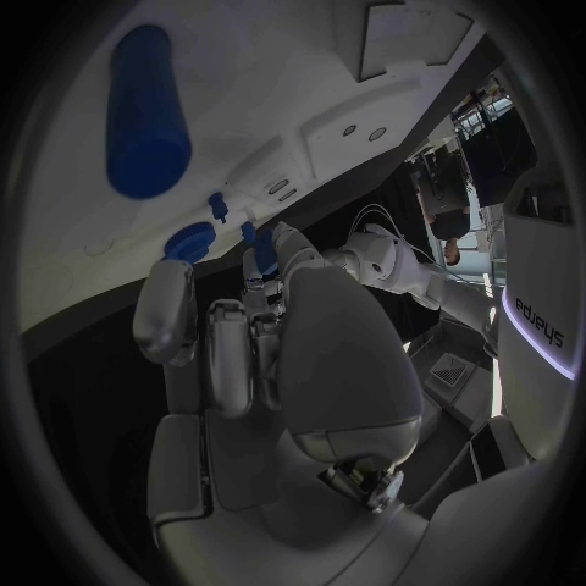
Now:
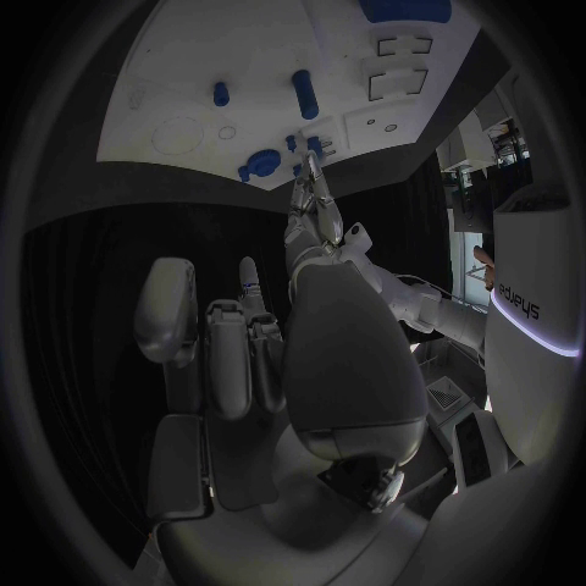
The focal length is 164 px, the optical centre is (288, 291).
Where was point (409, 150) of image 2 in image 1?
[391, 156]
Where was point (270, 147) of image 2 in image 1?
[189, 221]
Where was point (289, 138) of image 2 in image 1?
[214, 199]
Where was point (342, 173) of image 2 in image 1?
[308, 206]
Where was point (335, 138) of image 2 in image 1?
[292, 173]
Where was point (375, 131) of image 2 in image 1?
[353, 144]
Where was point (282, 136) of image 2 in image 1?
[200, 199]
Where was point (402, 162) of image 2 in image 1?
[378, 172]
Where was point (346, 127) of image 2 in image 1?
[308, 150]
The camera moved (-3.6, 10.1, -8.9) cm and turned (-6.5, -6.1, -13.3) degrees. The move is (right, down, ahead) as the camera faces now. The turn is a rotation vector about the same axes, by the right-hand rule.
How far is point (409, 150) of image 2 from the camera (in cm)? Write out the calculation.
Same point in image 1: (391, 156)
Lens distortion: too large to triangulate
Depth ≈ 28.6 cm
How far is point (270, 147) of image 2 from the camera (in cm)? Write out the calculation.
Same point in image 1: (189, 221)
Lens distortion: too large to triangulate
Depth ≈ 22.9 cm
